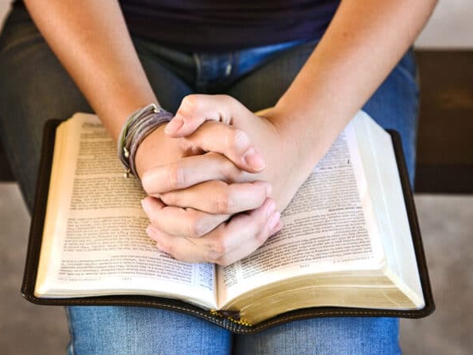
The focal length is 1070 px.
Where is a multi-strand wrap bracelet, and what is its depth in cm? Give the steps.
Pixel: (139, 133)
Opposite edges: (121, 162), (156, 105)
Size in the image = sqrt((156 - 121)^2 + (162 - 105)^2) = 67 px
Real size ≈ 5.1 cm
Depth = focal length * real size / size in the image = 1070 * 5.1 / 67 = 81.4 cm
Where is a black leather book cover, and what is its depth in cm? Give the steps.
Pixel: (196, 310)
Opposite edges: (28, 245), (429, 281)
Size in the image = sqrt((429 - 28)^2 + (281 - 245)^2) = 403 px
Real size ≈ 29.2 cm
Depth = focal length * real size / size in the image = 1070 * 29.2 / 403 = 77.5 cm
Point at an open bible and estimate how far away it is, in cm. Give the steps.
Pixel: (258, 289)
Opposite edges: (32, 231), (420, 247)
Size in the image = sqrt((420 - 32)^2 + (247 - 231)^2) = 388 px
Real size ≈ 28.1 cm
Depth = focal length * real size / size in the image = 1070 * 28.1 / 388 = 77.5 cm
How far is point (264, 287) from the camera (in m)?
0.75
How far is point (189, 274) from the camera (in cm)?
76.9
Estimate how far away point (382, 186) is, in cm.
81.3
